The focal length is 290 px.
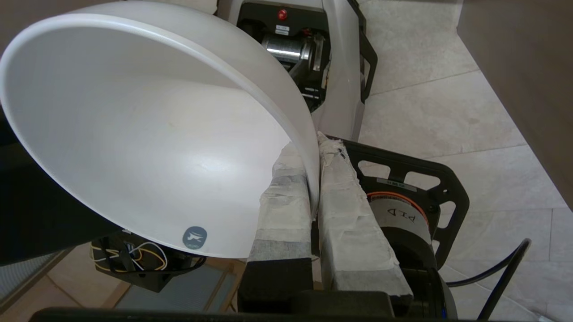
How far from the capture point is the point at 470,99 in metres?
1.089

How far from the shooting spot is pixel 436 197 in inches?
12.78

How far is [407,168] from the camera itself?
0.331m

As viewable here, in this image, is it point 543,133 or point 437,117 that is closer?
point 543,133

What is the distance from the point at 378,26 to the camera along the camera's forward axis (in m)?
1.041

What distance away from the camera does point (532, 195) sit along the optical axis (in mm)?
1237

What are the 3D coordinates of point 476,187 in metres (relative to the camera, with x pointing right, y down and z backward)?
(0.830, 0.111, -1.284)

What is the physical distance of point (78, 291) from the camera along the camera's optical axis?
12.132 feet

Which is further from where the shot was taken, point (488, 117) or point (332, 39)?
point (488, 117)

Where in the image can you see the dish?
[147, 147]

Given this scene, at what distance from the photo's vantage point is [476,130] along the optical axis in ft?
3.759

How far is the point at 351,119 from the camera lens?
1010mm

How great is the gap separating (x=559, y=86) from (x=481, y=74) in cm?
79.9

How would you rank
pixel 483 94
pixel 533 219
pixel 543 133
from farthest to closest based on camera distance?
pixel 533 219 → pixel 483 94 → pixel 543 133

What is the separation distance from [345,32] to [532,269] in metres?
1.542

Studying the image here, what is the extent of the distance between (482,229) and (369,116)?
80.9 centimetres

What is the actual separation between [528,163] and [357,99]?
789 mm

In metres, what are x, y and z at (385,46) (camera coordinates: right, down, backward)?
(0.355, -0.430, -1.073)
